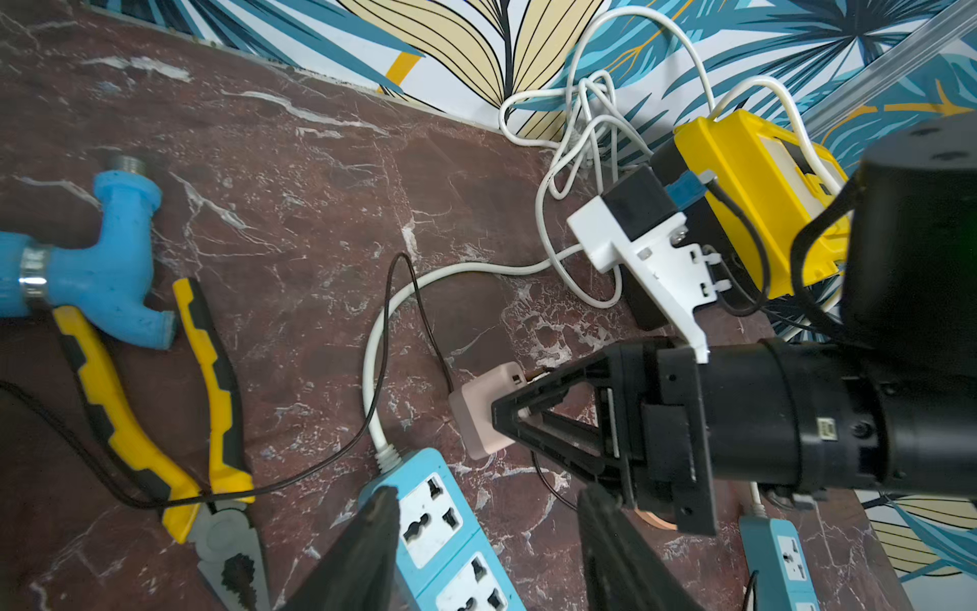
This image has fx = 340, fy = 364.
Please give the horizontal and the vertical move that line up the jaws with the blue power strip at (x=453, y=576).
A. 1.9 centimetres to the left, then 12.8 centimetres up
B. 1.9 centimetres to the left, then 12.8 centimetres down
B.
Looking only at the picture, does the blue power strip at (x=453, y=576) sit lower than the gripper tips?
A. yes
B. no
A.
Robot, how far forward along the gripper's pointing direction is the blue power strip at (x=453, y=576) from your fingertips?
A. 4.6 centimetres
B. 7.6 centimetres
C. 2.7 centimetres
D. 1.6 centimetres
A.
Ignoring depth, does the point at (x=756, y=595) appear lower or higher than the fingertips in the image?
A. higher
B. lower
B.
